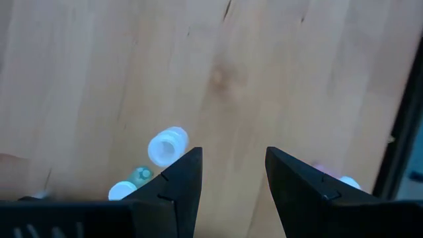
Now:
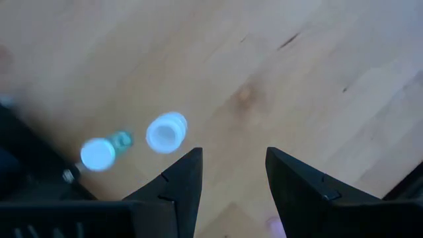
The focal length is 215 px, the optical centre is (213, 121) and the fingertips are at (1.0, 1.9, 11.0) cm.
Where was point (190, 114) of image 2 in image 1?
[183, 121]
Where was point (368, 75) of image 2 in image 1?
out of view
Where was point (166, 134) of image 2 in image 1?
[165, 147]
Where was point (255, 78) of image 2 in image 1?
[218, 59]
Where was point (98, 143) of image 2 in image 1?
[117, 186]
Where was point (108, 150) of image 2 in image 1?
[128, 186]
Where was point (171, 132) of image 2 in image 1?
[168, 144]
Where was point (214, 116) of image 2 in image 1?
[203, 111]
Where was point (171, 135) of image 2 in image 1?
[169, 146]
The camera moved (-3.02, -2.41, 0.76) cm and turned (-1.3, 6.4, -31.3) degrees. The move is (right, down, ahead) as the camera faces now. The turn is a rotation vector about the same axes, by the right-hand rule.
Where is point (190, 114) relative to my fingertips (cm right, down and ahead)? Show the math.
Match in image 1: (183, 121)
Lens distortion: small
Corrected for the turn = (183, 121) rotated by (1.3, -6.4, 31.3) degrees = (165, 94)
Parallax in x = 165 − 190 = -25 px
Pixels from centre = 165 − 213 = -48 px
Depth = (focal length × move right − pixels from centre × move ahead) ÷ parallax = (215 × (-3.02) − (-48) × 0.76) ÷ (-25) = (-649.3 − (-36.48)) ÷ (-25) = -612.82 ÷ (-25) = 24.5 cm
Right of the camera = (x − centre x) × depth ÷ focal length = (190 − 213) × 24.5 ÷ 215 = -2.6 cm
Down from the camera = (y − centre y) × depth ÷ focal length = (114 − 121) × 24.5 ÷ 215 = -0.8 cm
Offset = (right, down, depth) − fingertips = (-2.6, -0.8, 24.5) − (1.0, 1.9, 11.0) = (-3.6, -2.7, 13.5) cm
Between the fingers? no
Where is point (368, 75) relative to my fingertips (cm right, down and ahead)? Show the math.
Match in image 1: out of view, so can't triangulate
Depth by eye ≈ 25.4 cm
Right of the camera ≈ 18.6 cm
Down from the camera ≈ -5.4 cm
Offset = (right, down, depth) − fingertips = (18.6, -5.4, 25.4) − (1.0, 1.9, 11.0) = (17.6, -7.3, 14.4) cm
Between the fingers? no
